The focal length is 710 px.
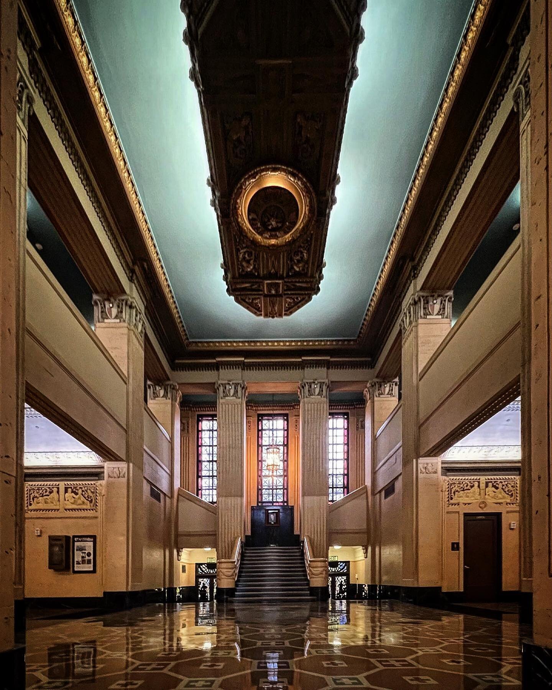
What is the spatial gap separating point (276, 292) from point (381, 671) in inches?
296

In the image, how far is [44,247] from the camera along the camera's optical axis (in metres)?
11.6

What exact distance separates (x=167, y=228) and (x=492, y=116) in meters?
5.89

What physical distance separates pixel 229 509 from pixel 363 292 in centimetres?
693

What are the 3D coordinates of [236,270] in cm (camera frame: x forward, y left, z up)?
(1151, 64, 121)

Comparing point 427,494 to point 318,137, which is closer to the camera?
point 318,137

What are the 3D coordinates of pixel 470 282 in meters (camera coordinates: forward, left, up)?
(13.39, -3.69, 1.19)

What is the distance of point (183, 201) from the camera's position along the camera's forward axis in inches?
438

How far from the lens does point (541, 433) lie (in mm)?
4129

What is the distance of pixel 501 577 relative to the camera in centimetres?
1429

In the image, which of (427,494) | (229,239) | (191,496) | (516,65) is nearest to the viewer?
(516,65)

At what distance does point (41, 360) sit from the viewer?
8289 millimetres

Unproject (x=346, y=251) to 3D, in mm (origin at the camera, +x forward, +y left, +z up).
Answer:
(12961, -1299, 1725)

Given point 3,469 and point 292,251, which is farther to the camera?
point 292,251

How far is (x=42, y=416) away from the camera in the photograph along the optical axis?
11.3 metres

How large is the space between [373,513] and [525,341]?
12.8 metres

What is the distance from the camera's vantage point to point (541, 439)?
13.5ft

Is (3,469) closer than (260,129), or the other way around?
(3,469)

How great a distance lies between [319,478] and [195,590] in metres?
6.76

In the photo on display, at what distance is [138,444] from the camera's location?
13562 mm

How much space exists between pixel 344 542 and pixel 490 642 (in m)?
11.9

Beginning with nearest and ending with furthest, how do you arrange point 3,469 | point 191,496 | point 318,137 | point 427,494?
point 3,469 → point 318,137 → point 427,494 → point 191,496

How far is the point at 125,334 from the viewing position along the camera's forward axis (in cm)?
1280
